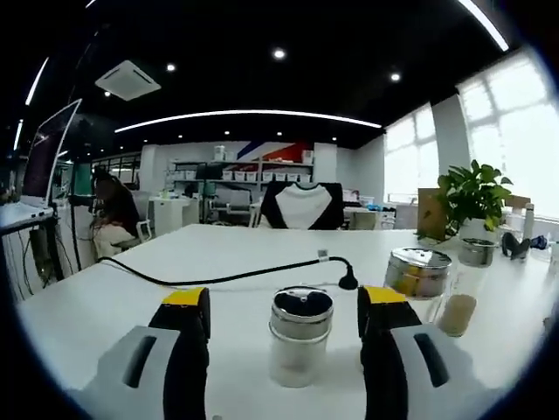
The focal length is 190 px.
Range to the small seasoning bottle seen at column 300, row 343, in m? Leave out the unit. 0.099
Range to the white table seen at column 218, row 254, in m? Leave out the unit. 0.453
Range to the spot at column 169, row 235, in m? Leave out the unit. 0.567
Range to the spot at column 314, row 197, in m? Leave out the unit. 1.024
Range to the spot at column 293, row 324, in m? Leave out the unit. 0.100
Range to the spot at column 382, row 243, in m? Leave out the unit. 0.639
